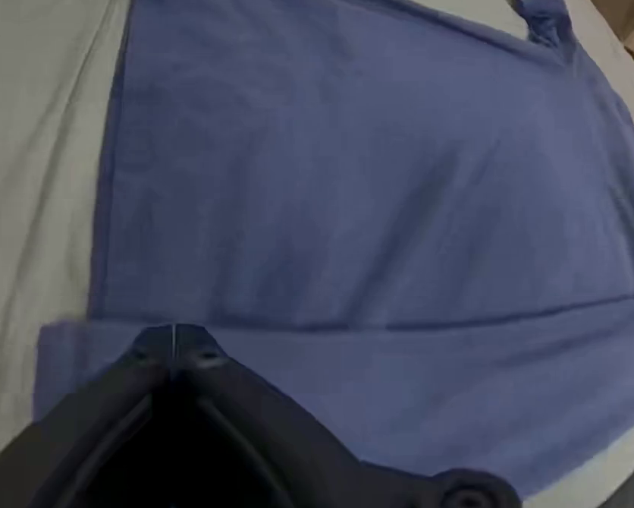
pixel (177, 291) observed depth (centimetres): 19
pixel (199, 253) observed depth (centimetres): 20
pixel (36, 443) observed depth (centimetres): 6
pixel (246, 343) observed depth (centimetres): 19
